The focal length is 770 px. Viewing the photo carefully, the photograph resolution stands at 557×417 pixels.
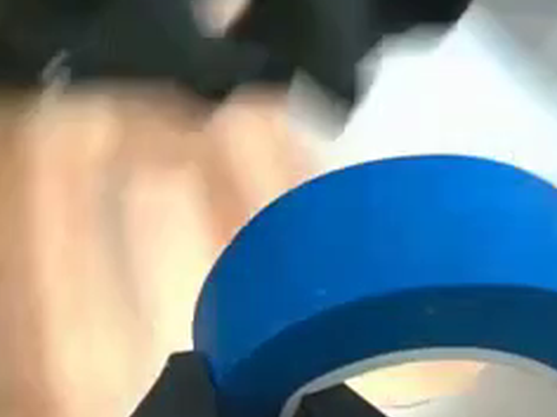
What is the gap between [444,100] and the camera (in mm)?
578

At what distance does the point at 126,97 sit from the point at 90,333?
0.230 metres

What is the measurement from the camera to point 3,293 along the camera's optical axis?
0.383 metres

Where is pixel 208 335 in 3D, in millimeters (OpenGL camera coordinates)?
(-9, -17, -99)

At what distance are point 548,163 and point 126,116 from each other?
0.275 m

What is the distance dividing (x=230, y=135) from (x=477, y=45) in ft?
0.610

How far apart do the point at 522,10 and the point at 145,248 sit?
3244 mm

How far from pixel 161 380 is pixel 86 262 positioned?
1.100ft

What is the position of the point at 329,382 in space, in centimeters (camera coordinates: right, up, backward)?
(0.6, -2.1, -9.3)

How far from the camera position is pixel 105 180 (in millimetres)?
475

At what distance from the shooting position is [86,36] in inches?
6.59

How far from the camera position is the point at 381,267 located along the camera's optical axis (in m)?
0.089

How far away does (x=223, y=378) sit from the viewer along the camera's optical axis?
0.298 feet

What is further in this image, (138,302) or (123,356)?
(138,302)

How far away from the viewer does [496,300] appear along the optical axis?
88mm

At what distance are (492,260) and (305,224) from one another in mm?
22

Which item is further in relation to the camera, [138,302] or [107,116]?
[107,116]

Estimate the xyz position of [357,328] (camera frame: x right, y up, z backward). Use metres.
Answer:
(0.009, -0.014, -0.088)

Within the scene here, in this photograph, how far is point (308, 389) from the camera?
0.299ft

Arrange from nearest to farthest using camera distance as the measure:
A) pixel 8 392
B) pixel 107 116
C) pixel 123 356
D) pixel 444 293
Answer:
pixel 444 293 → pixel 8 392 → pixel 123 356 → pixel 107 116

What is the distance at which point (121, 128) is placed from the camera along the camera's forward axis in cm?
52.4

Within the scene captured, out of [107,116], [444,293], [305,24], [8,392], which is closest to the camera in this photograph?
[444,293]
